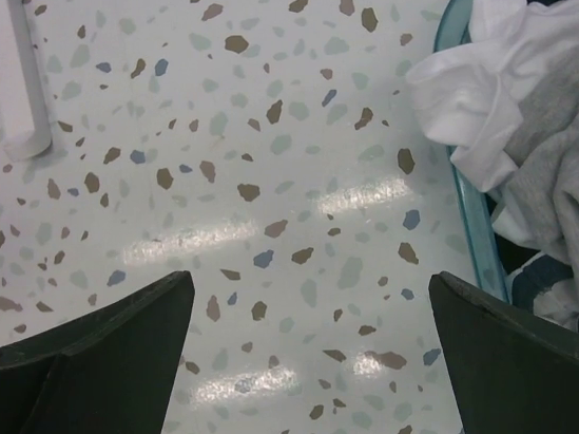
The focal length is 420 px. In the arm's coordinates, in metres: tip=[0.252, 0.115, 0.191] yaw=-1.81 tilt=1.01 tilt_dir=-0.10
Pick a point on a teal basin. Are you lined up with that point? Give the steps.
Teal basin: at (470, 220)
Spot straight below the gripper: (360, 282)
Offset right in the picture ≈ 0.071 m
Offset up in the picture ≈ 0.035 m
Picture right, in the arm's axes = (cos(yaw), sin(yaw)) = (cos(-1.81), sin(-1.81)) = (-0.237, -0.972)
Picture up, in the arm's axes = (-sin(yaw), cos(yaw)) = (0.972, -0.237)
Move = offset right × picture right + offset up × picture up = 0.071 × (-0.237, -0.972) + 0.035 × (0.972, -0.237) = (0.017, -0.077) m
Target = tip + move = (0.252, 0.115) + (0.017, -0.077) = (0.269, 0.038) m
Distance to move = √(0.017² + (-0.077)²) = 0.079 m
Lined up (within 0.02 m)? 0.079 ≥ 0.02, so no
